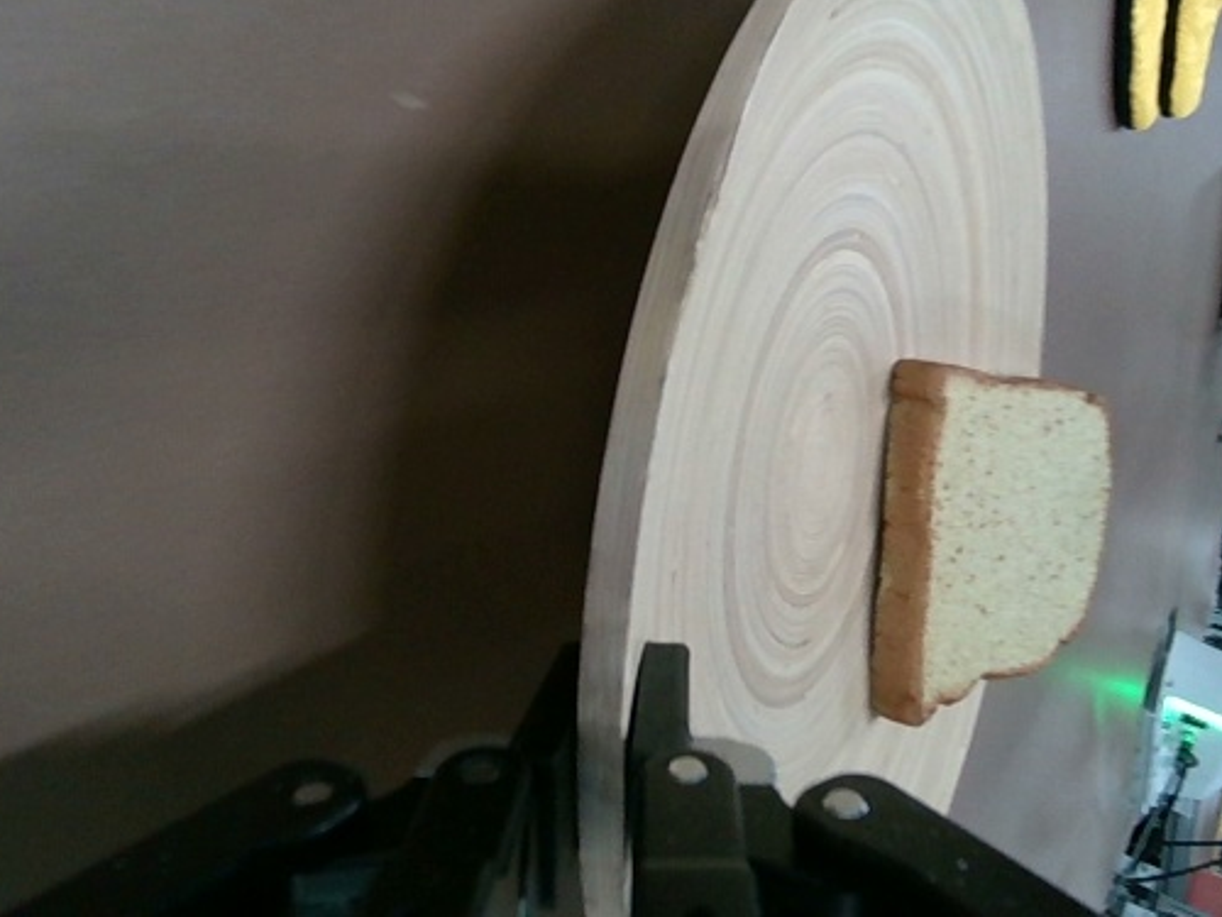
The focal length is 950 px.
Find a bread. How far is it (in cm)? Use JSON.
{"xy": [995, 463], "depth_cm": 31.1}
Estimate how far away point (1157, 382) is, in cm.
84.7
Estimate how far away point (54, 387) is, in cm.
12.0
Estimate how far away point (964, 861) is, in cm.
9.9
